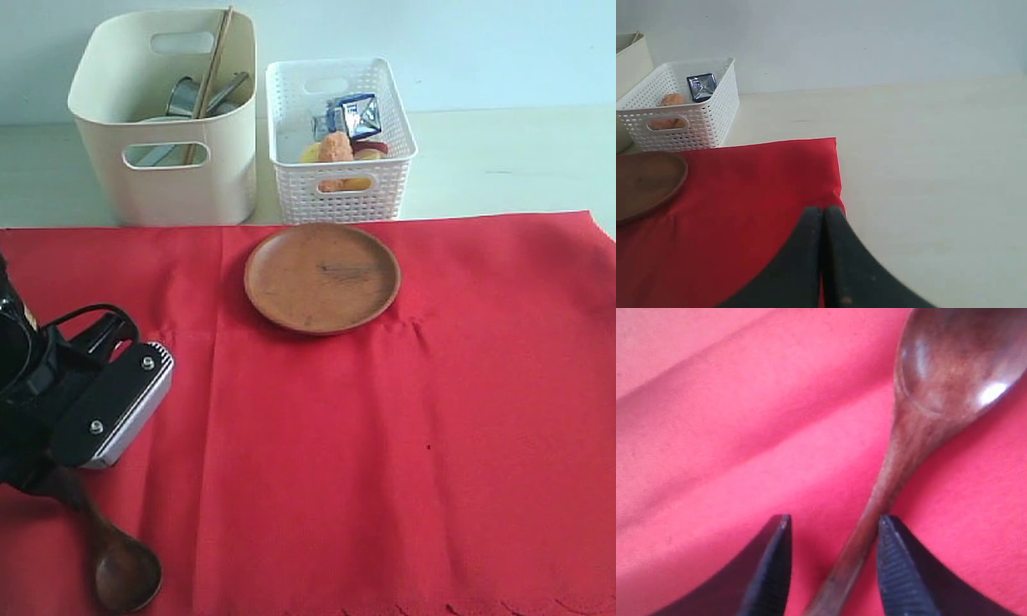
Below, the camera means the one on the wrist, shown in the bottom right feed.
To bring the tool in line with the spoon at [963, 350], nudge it right.
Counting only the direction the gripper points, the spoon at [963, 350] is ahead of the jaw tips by 0.017m.
